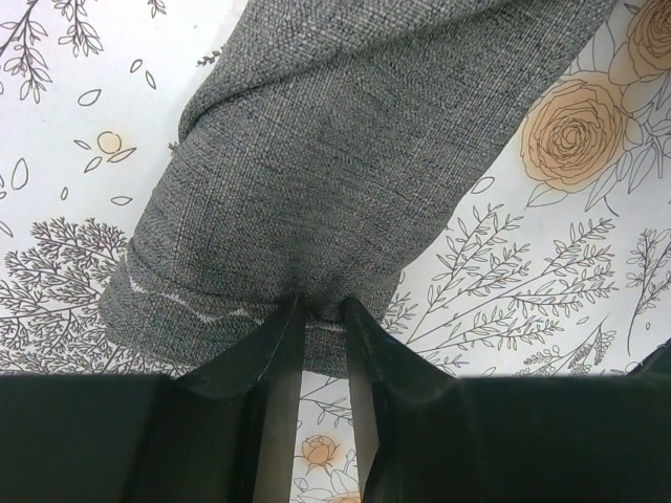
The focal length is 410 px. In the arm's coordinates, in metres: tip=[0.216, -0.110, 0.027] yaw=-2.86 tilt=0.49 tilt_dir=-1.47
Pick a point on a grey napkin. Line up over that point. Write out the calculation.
Grey napkin: pixel (339, 130)
Where the gripper would land: (321, 289)
Offset right in the image ≈ 0.005 m
Offset up in the image ≈ 0.060 m
Image right, in the arm's axes = (cos(yaw), sin(yaw)) = (cos(-2.86), sin(-2.86)) = (-0.961, -0.278)
Image up, in the arm's axes = (-sin(yaw), cos(yaw)) = (0.278, -0.961)
Move = offset right × image right + offset up × image up = 0.005 × (-0.961, -0.278) + 0.060 × (0.278, -0.961) = (0.012, -0.059) m
New position = tip + move = (0.216, -0.110) + (0.012, -0.059) = (0.228, -0.169) m
Length of the move = √(0.012² + (-0.059)²) = 0.060 m
Lined up already (within 0.02 m)? 0.060 ≥ 0.02, so no
